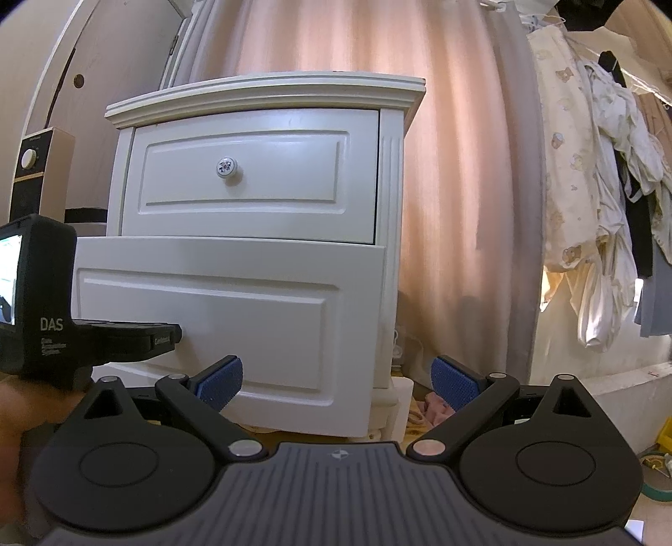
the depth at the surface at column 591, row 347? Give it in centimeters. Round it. 81 cm.
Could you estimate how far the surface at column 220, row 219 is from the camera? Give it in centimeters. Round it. 40 cm.
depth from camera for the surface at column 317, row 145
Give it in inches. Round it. 15 in.
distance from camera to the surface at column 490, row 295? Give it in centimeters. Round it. 86 cm.
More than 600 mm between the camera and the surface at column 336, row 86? No.
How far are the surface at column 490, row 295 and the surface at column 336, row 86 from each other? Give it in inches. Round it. 29 in.
